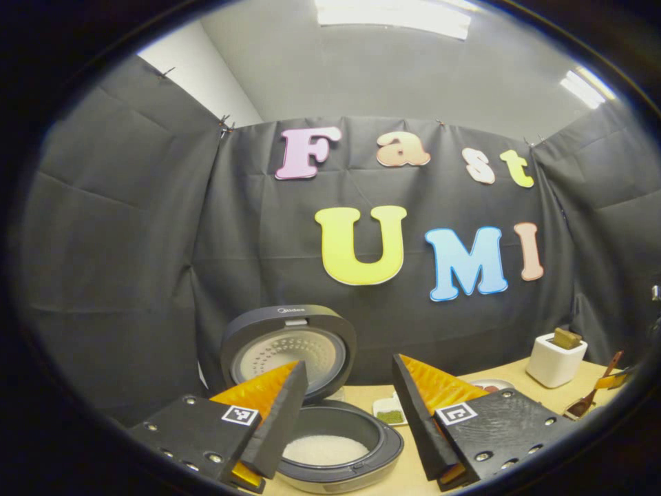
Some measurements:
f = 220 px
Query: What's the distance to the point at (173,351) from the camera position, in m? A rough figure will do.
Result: 0.60 metres
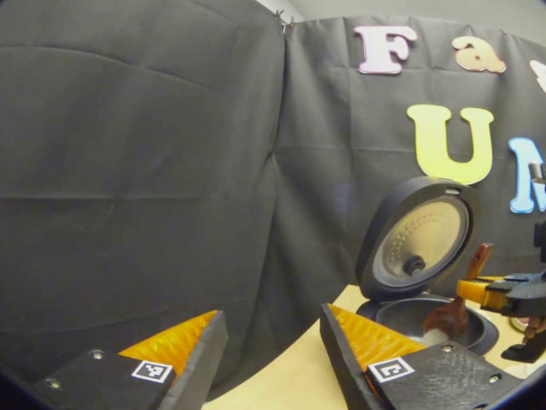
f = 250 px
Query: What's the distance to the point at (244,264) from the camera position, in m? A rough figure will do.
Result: 0.89 metres
